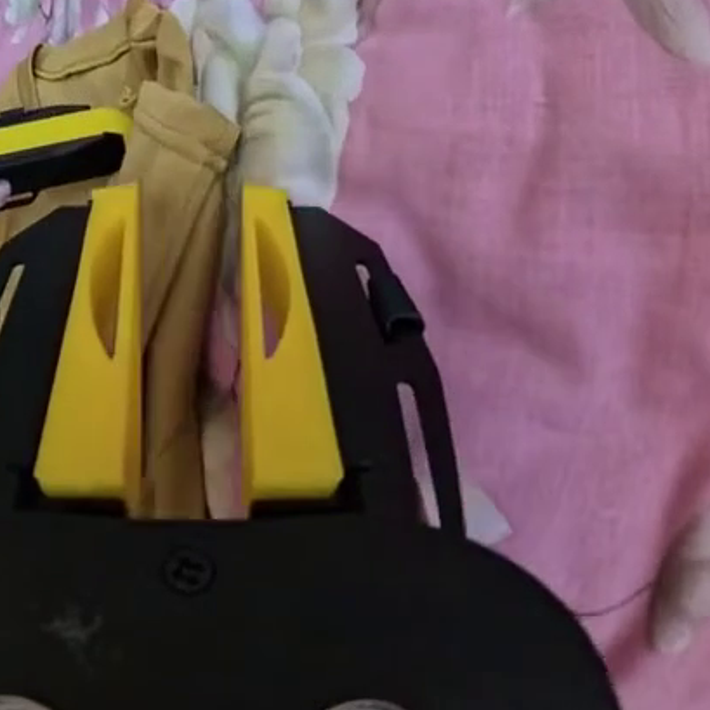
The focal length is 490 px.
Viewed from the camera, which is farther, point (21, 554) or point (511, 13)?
point (511, 13)

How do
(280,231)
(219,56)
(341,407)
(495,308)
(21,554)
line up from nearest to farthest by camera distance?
(21,554), (341,407), (280,231), (495,308), (219,56)

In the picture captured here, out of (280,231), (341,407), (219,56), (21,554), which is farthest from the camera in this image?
(219,56)

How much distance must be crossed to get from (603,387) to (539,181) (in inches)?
1.99

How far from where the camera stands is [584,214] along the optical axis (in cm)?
11.1

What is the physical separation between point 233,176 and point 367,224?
61 millimetres

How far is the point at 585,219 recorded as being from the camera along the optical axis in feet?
0.364

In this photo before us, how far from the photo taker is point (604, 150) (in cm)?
10.5

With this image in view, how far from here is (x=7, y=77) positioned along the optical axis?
0.276m

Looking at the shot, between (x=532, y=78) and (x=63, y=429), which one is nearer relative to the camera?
(x=63, y=429)

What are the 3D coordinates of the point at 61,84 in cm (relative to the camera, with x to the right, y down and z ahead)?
(-19.2, -17.5, 24.7)

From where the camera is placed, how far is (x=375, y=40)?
133 millimetres

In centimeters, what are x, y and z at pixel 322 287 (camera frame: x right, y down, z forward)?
(-0.6, -1.2, 9.1)

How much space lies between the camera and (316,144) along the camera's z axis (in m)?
0.147

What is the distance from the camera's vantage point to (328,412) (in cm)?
7.7

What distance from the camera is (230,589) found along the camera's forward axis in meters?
0.053

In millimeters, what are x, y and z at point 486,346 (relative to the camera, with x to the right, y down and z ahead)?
(33, -1, 128)

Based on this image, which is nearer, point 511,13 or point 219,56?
point 511,13

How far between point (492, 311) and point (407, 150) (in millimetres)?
50

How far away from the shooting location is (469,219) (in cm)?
12.6

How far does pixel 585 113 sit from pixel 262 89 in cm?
11.1

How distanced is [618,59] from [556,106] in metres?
0.020

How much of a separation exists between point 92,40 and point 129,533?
0.294 metres
